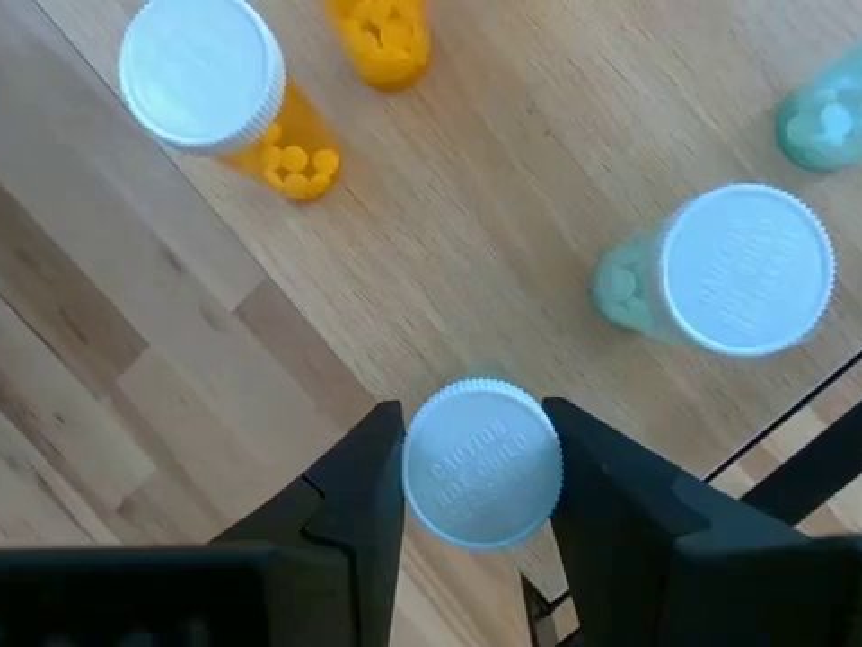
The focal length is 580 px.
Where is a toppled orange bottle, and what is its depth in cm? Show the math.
Position in the image: (381, 26)
Edges: (343, 45), (428, 45)
Span in pixels = 428 - 343 = 85 px
Real span: about 2.0 cm
Distance = focal length * real span / span in pixels = 580 * 2.0 / 85 = 13.6 cm
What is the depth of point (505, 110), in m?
0.15
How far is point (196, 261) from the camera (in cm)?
30.4
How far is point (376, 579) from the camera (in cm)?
7.3
